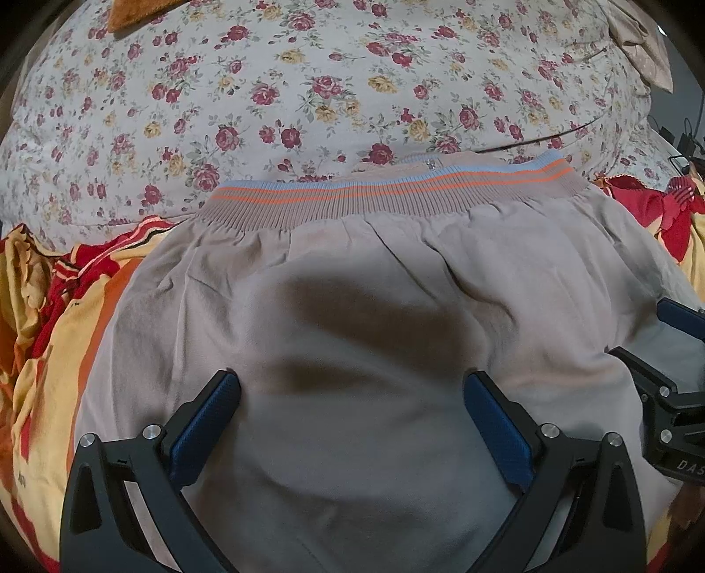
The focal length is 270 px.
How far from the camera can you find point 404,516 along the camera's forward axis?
0.216ft

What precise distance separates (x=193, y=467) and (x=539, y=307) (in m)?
0.143

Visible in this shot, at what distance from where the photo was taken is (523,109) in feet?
0.757

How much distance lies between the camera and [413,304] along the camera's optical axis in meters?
0.109

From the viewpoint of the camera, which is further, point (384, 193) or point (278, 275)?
point (384, 193)

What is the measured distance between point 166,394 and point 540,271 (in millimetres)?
176

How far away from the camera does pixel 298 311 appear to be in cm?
11.0

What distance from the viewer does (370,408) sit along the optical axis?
9.2 cm

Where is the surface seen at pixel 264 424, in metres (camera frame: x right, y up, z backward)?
(-0.033, -0.048, -0.089)

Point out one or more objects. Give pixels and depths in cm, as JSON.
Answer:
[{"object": "flowered quilt", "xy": [309, 88], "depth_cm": 21.3}]

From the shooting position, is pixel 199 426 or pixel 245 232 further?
pixel 245 232

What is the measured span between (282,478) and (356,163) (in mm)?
269

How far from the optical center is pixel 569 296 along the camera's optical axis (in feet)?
0.310

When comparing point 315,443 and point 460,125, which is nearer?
point 315,443

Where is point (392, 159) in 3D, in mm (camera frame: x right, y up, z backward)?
(42, 140, -254)

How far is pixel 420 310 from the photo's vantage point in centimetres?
10.8

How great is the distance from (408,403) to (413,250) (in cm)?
7.2

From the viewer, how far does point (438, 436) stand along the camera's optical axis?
8.6 cm
